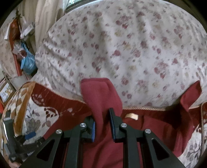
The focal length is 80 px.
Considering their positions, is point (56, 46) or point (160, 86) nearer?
point (160, 86)

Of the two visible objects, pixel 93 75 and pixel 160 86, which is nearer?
pixel 160 86

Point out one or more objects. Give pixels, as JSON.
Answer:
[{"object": "maroon shirt", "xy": [100, 95]}]

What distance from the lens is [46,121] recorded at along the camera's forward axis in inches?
12.50

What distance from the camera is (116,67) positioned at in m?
0.290

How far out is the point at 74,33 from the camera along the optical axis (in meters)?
0.313

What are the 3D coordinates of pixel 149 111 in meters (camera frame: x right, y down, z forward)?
(0.189, 0.090, 0.272)

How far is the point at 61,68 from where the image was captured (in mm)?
403

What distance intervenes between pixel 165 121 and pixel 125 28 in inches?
15.54

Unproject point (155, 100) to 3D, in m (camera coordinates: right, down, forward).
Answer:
(0.210, 0.047, 0.259)

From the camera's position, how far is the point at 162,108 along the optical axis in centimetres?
25.4

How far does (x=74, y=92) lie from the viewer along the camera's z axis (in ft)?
1.287

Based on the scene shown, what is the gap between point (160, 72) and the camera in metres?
0.236

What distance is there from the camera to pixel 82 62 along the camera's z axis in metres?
0.356

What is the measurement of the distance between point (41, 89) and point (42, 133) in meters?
0.284

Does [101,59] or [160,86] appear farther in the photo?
[101,59]

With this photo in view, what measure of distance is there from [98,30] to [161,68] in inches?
11.73

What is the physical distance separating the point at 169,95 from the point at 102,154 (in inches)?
12.28
